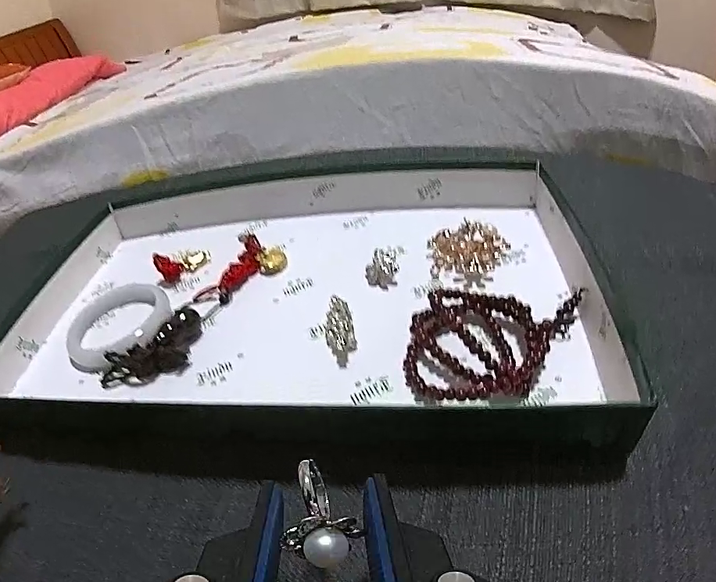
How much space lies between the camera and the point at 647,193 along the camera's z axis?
361mm

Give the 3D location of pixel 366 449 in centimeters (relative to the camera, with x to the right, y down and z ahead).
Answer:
(0.4, 5.6, 16.5)

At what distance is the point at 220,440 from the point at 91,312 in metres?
0.161

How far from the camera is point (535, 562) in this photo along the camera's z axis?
0.133 metres

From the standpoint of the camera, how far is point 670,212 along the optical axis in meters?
0.329

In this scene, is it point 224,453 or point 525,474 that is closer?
point 525,474

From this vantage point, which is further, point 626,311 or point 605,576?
point 626,311

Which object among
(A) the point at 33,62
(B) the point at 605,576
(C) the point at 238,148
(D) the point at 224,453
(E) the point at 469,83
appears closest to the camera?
(B) the point at 605,576

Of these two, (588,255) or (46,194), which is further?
(46,194)

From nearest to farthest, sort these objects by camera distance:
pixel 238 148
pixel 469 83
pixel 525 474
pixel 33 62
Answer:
pixel 525 474 → pixel 469 83 → pixel 238 148 → pixel 33 62

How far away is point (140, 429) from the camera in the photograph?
0.174 metres

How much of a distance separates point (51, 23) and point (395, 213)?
235.4cm

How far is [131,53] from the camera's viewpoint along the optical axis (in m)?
1.845

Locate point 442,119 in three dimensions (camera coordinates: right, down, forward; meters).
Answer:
(0.090, -0.184, 0.483)

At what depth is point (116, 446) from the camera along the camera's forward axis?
0.187 metres

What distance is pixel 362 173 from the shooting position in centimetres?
32.5

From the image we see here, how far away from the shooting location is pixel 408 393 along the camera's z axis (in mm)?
199

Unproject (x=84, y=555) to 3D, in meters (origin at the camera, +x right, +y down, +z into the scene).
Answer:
(-0.109, 0.101, 0.147)

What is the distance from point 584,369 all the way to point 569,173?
0.263 metres

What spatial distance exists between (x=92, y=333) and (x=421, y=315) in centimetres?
19.9

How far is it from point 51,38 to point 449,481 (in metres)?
2.468

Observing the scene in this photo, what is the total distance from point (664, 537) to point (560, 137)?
1.413ft

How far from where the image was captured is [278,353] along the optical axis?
0.228 m
